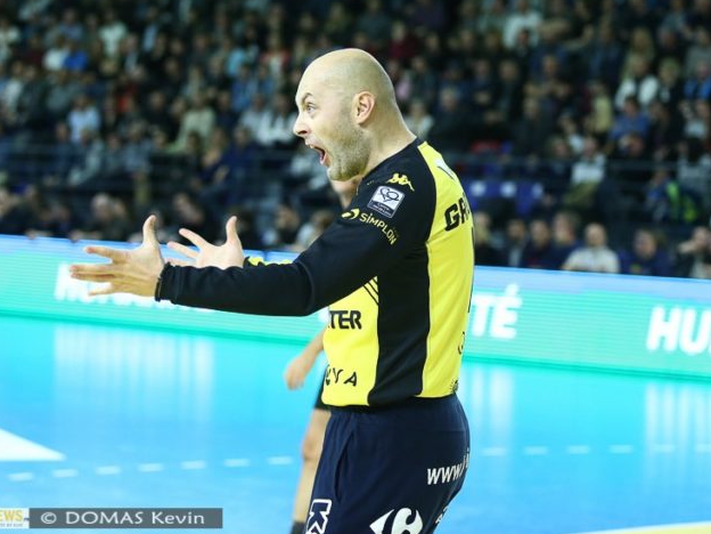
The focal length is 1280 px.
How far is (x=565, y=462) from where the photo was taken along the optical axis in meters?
8.62

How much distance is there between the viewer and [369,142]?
3396 mm

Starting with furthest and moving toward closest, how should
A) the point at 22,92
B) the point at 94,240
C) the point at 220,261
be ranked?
the point at 22,92 → the point at 94,240 → the point at 220,261

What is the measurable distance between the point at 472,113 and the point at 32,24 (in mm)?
10692

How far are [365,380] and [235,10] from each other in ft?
59.5

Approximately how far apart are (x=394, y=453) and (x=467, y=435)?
28 cm

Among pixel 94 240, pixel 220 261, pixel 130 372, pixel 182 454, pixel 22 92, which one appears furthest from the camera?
pixel 22 92

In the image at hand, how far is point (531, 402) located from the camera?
11.0 meters

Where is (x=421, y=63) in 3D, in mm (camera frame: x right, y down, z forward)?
(881, -2735, 17140)

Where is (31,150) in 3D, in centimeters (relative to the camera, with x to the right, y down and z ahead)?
(-531, -191, 2086)

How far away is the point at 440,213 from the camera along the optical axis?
3324 mm

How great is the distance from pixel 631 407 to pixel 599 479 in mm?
2814

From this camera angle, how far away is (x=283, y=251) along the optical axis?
15.2 metres

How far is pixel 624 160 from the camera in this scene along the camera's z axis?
49.8 ft

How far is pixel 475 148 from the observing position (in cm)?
1643

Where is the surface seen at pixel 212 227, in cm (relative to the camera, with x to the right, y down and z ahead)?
(-187, -51, 1669)

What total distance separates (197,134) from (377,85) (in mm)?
15484

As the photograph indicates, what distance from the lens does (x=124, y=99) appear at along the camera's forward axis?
2052 centimetres

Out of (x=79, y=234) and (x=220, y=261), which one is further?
(x=79, y=234)

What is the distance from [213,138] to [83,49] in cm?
518

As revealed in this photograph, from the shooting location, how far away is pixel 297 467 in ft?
27.1

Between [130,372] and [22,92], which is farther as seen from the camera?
[22,92]
